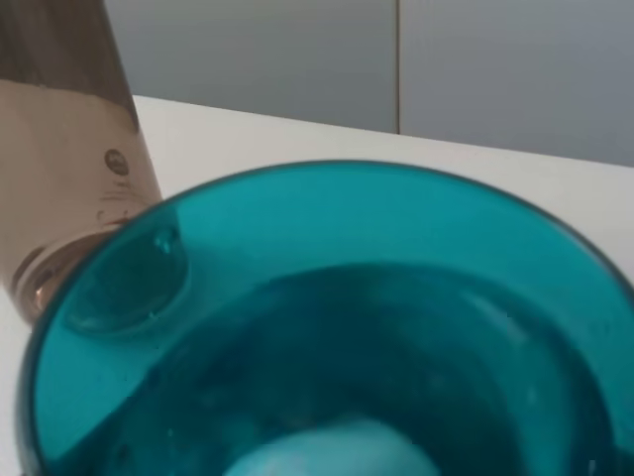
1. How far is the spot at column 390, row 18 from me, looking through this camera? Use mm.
approx. 406 millimeters
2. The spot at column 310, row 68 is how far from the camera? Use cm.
approx. 45.8 centimeters
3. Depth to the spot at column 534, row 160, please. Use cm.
approx. 26.1 centimeters
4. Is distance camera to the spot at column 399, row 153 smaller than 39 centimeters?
yes
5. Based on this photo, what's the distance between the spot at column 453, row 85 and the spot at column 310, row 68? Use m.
approx. 0.109 meters
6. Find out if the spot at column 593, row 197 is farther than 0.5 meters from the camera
no
